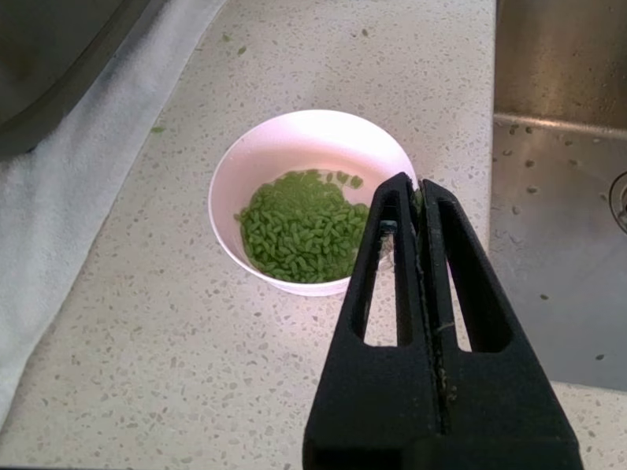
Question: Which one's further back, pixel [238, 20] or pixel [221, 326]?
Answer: Pixel [238, 20] is deeper.

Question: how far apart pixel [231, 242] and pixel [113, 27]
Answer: 163 millimetres

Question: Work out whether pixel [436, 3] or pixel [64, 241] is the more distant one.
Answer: I think pixel [436, 3].

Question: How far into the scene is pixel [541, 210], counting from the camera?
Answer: About 526 millimetres.

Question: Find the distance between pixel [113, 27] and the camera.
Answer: Estimated at 333 millimetres.

